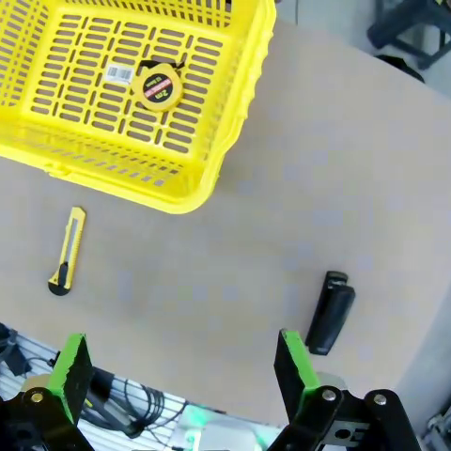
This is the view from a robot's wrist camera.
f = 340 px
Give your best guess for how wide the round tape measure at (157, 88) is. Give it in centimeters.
5.9cm
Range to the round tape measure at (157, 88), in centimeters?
40.9cm
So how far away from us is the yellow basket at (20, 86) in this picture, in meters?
0.431m
